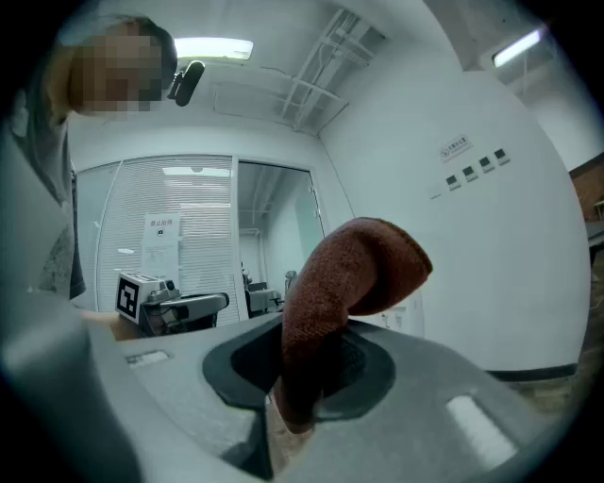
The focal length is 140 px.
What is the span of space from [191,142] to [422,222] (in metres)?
2.339

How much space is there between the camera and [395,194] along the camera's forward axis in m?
1.050

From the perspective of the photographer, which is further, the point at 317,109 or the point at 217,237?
the point at 317,109

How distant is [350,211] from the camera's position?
1.531m

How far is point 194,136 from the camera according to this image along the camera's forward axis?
1.182 meters

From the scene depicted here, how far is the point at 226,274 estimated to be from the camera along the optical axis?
101.5 cm

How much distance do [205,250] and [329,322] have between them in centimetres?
120.4

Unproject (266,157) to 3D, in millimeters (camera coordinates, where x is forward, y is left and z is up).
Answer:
(1471, 411, 963)

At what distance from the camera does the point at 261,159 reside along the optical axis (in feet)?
4.701

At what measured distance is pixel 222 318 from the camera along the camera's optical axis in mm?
917

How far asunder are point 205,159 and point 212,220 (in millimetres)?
681

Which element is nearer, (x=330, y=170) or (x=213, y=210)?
(x=213, y=210)

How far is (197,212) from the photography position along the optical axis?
1.028 metres

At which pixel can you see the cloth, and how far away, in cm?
(337, 298), 7.2 cm

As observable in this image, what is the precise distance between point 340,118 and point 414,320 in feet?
7.547

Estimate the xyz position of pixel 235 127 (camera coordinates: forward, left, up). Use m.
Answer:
(1.420, 0.844, 1.428)

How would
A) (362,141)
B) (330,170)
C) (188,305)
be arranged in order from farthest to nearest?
(330,170), (362,141), (188,305)

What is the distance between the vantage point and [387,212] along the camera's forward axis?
1143 mm
